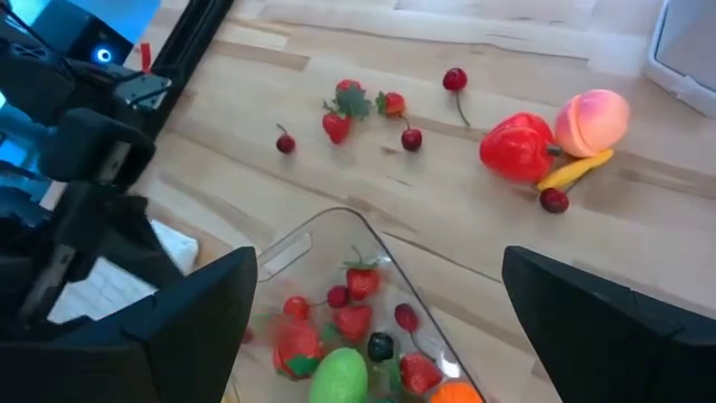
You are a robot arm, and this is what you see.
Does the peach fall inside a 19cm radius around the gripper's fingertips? no
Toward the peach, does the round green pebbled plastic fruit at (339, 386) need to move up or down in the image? up
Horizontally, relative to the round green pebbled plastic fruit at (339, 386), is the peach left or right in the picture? right
